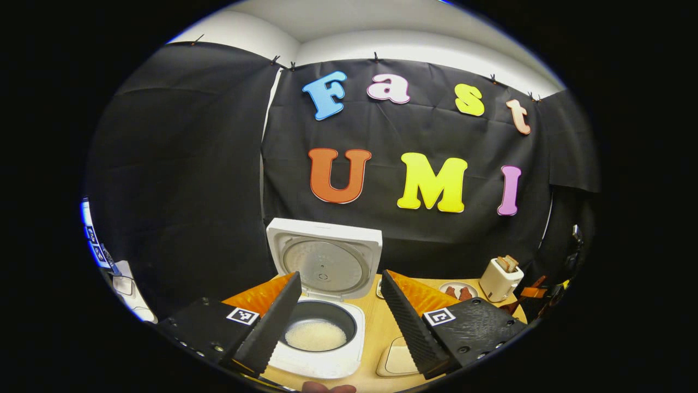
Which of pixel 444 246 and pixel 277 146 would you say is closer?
pixel 444 246

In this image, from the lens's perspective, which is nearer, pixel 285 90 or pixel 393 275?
pixel 393 275

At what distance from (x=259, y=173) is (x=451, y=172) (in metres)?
1.001

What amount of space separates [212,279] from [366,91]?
4.469 ft

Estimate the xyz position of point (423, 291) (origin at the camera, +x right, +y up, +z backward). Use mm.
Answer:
(54, -75, -98)

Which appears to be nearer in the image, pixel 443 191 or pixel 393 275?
pixel 393 275

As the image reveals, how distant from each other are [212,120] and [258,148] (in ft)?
1.125

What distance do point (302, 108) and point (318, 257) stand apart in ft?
2.997

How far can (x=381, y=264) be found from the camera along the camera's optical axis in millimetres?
816

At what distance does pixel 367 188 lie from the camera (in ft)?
2.696

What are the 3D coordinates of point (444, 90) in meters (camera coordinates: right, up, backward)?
(0.528, 0.669, -0.656)

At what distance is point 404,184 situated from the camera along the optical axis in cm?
79.1

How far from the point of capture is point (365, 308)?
0.484m

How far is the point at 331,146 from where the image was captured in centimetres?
84.2

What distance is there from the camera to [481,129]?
62.7cm

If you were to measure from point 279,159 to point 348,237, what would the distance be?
2.510 ft

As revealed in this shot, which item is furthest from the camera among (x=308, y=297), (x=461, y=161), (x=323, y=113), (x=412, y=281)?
(x=323, y=113)

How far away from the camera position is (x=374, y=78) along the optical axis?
0.732 m

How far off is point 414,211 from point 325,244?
0.596 m

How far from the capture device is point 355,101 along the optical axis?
0.787 m

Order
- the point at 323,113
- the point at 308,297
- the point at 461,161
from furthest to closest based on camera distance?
the point at 323,113 > the point at 461,161 > the point at 308,297

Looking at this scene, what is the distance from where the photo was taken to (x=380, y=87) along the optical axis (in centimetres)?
73.9

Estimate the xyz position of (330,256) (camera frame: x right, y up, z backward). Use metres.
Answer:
(-0.034, -0.128, -0.321)
